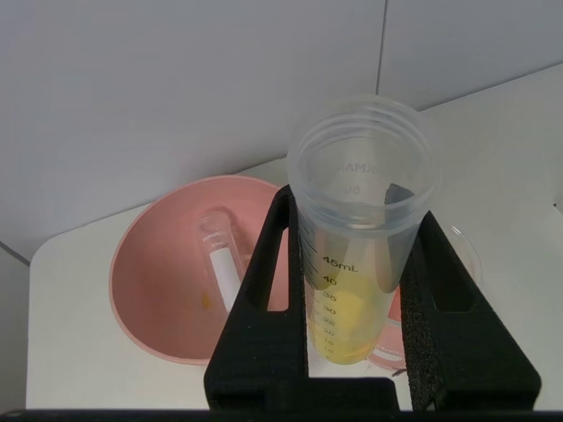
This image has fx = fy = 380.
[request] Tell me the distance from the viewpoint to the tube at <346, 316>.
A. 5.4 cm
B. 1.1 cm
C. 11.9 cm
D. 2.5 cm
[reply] C
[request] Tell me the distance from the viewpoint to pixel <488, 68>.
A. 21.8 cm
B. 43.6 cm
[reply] B
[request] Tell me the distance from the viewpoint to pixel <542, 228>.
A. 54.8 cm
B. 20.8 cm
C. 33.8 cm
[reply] C
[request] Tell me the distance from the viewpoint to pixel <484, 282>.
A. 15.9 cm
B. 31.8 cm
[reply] B
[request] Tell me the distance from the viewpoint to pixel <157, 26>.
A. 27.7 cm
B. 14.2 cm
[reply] A
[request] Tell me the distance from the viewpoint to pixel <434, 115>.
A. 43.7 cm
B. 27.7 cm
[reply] A
